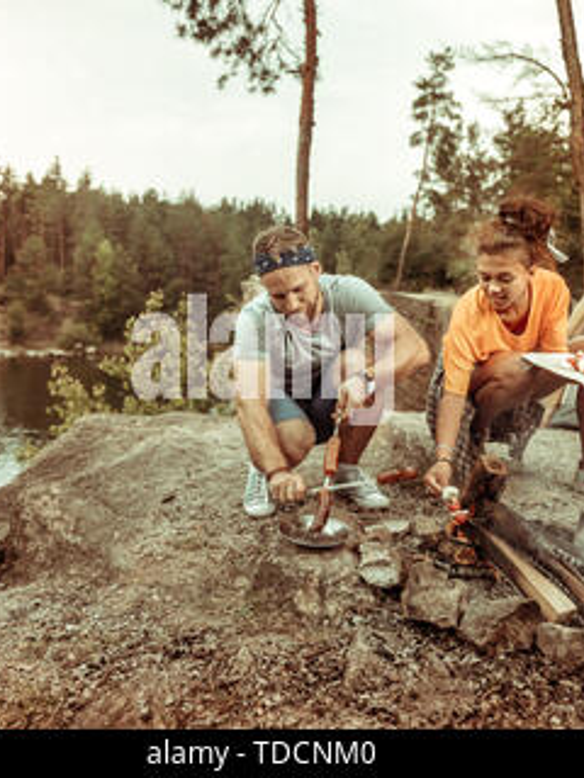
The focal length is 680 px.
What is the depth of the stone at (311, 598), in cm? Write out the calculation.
Edge pixels: (310, 573), (309, 617)
Physical size ≈ 15.0 cm
Apparent size = √((310 − 309)² + (617 − 573)²) = 44 px
Depth = focal length × physical size / apparent size = 680 × 15.0 / 44 = 231.8 cm
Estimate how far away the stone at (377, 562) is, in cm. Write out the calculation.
Edge pixels: (380, 541), (380, 589)
Physical size ≈ 16.8 cm
Apparent size = 589 − 541 = 48 px
Depth = focal length × physical size / apparent size = 680 × 16.8 / 48 = 238.0 cm
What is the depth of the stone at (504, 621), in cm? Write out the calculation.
Edge pixels: (459, 621), (541, 621)
Physical size ≈ 24.6 cm
Apparent size = 541 − 459 = 82 px
Depth = focal length × physical size / apparent size = 680 × 24.6 / 82 = 204.0 cm
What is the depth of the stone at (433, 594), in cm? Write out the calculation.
Edge pixels: (402, 585), (463, 602)
Physical size ≈ 20.0 cm
Apparent size = √((463 − 402)² + (602 − 585)²) = 63 px
Depth = focal length × physical size / apparent size = 680 × 20.0 / 63 = 215.9 cm
